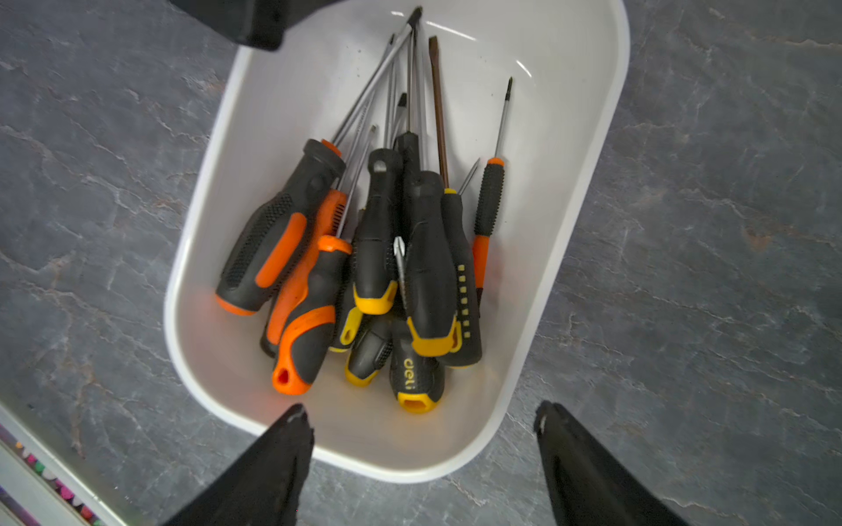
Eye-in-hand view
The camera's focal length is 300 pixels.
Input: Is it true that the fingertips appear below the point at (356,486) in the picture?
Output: No.
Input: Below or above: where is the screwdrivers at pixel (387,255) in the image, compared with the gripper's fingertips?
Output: Above.
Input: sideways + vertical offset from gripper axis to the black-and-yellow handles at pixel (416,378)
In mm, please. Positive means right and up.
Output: (-4, -41)
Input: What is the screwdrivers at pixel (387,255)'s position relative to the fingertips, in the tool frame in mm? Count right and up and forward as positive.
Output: (-19, +18, +80)
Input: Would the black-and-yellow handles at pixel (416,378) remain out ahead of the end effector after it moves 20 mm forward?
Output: Yes.
